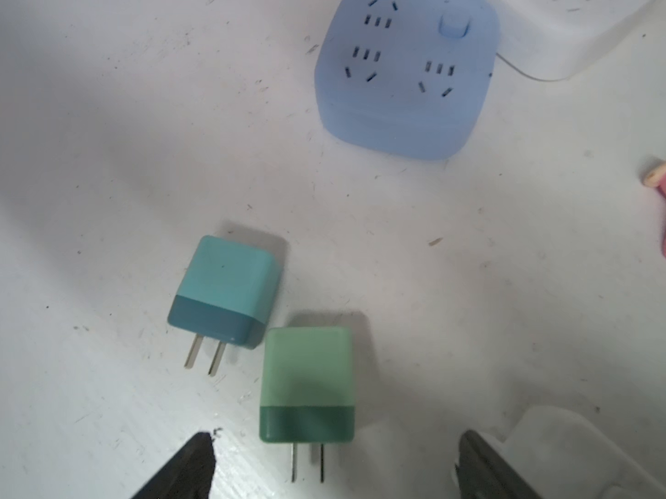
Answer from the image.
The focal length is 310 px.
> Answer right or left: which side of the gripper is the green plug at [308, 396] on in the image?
left
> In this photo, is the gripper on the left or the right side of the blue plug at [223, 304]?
right
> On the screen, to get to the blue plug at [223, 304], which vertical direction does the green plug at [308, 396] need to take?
up
